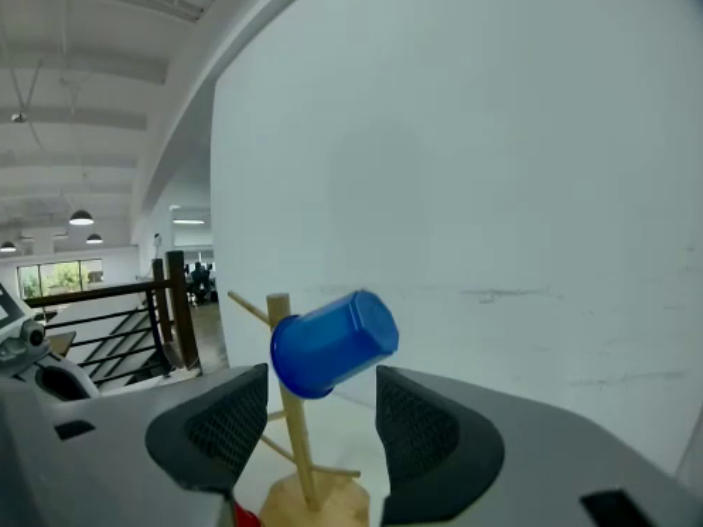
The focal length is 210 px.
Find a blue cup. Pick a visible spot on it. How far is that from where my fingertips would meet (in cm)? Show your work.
Where the fingertips would meet: at (311, 366), depth ≈ 10.7 cm
Blue cup: at (318, 349), depth ≈ 13.7 cm
Forward = object depth − fingertip depth = 13.7 − 10.7 = 3.0 cm
Right of the fingertips ≈ 0.3 cm
Down from the fingertips ≈ 0.2 cm
Distance = √(forward² + right² + down²) = √(3.0² + 0.3² + 0.2²) = 3.0 cm
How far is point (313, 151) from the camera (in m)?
0.491
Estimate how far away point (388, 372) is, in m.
0.086
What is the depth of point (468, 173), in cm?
29.2
